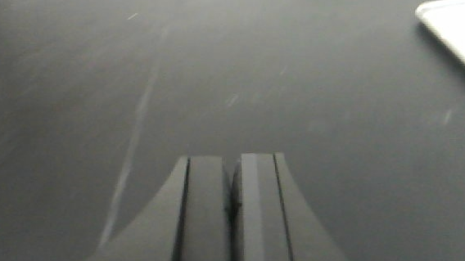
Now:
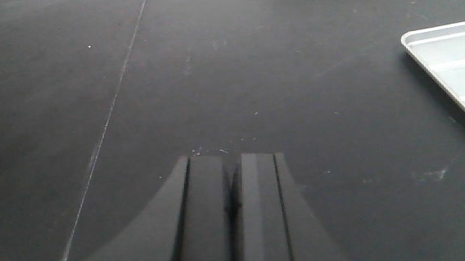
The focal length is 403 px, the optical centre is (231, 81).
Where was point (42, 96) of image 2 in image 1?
[93, 55]
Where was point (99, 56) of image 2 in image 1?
[141, 24]
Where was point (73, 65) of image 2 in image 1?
[118, 31]
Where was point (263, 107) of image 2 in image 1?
[288, 66]
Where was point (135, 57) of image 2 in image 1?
[173, 25]
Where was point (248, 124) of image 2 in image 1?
[275, 79]
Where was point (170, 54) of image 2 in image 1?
[204, 23]
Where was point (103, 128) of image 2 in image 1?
[148, 80]
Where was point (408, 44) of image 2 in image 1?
[422, 14]
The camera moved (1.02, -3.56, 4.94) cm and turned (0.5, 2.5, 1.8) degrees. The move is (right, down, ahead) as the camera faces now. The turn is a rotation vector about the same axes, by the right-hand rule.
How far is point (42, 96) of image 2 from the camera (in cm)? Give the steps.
Same point in image 1: (93, 55)
Lens distortion: small
Without the rotation = (93, 55) rotated by (-0.5, -2.5, -1.8) degrees = (72, 63)
Shift in y = 63 - 96 = -33 px
Pixels from centre = 63 - 81 = -18 px
Depth = (focal length · move down - pixels from centre · move ahead) / shift = (403 · (-3.56) - (-18) · 4.94) / (-33) = (-1434.68 - (-88.92)) / (-33) = -1345.76 / (-33) = 40.8 cm
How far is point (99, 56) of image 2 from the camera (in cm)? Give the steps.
Same point in image 1: (141, 24)
Lens distortion: small
Without the rotation = (141, 24) rotated by (-0.5, -2.5, -1.8) degrees = (121, 30)
Shift in y = 30 - 56 = -26 px
Pixels from centre = 30 - 81 = -51 px
Depth = (focal length · move down - pixels from centre · move ahead) / shift = (403 · (-3.56) - (-51) · 4.94) / (-26) = (-1434.68 - (-251.94)) / (-26) = -1182.74 / (-26) = 45.5 cm
